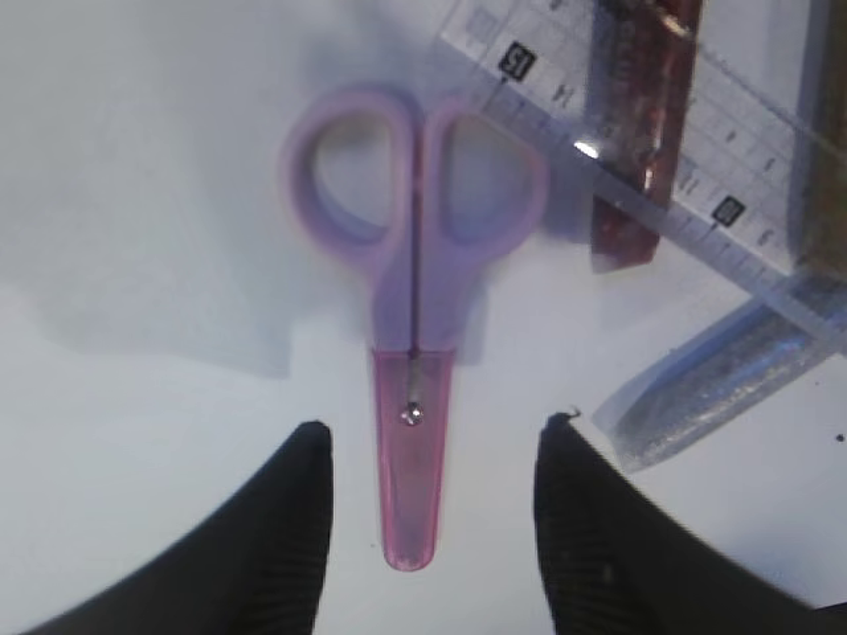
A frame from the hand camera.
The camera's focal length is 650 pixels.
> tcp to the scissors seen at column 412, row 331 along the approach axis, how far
2.8 cm.
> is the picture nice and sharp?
no, it looks fairly soft and a bit blurry.
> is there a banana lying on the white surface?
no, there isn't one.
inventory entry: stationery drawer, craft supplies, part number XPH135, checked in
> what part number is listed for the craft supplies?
the part number listed is XPH135.
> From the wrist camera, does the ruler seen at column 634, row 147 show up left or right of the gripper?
Right.
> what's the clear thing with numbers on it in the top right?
it's a transparent ruler.
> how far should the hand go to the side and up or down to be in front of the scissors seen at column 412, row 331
Left by 0.5 cm, then up by 1.5 cm.
